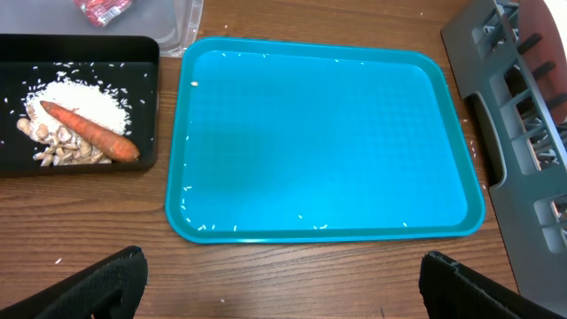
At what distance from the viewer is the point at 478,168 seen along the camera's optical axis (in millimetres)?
427

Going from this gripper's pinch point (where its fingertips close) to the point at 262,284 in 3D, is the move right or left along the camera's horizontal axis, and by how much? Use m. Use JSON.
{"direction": "left", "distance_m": 0.024}

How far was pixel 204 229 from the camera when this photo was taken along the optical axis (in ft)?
1.10

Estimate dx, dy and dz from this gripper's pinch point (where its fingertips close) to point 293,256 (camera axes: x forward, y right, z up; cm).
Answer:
(24.6, 1.2, -8.0)

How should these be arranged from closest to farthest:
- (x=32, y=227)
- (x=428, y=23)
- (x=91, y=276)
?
(x=91, y=276) → (x=32, y=227) → (x=428, y=23)

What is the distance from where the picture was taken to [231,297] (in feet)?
1.03

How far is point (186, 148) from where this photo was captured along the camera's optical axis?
372 mm

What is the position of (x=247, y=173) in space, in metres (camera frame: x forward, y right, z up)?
(0.370, -0.047, -0.017)

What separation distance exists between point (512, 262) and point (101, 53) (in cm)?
61.9

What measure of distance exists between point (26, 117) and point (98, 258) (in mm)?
209

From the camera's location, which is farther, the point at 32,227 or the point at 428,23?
the point at 428,23

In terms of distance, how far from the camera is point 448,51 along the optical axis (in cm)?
51.0

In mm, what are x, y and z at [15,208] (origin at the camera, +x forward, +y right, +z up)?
(319, -301, -54)

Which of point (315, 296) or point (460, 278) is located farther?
point (315, 296)

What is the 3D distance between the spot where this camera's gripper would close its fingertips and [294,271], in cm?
25.8

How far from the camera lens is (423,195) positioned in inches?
15.49

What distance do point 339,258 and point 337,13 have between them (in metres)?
0.42

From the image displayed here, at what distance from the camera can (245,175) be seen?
36.9 centimetres

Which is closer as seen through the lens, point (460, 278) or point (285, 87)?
point (460, 278)

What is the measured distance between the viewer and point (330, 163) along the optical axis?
1.288 feet

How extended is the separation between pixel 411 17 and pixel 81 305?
63.2cm

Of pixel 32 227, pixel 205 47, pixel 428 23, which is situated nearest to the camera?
pixel 32 227

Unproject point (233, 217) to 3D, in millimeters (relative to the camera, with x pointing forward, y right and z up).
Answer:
(346, -61, -69)

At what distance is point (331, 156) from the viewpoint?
1.303ft

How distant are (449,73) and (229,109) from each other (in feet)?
1.26

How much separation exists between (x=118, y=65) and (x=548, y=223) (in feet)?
1.94

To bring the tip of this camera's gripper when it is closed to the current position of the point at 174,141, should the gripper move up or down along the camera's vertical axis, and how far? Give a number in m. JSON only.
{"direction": "up", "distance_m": 0.057}
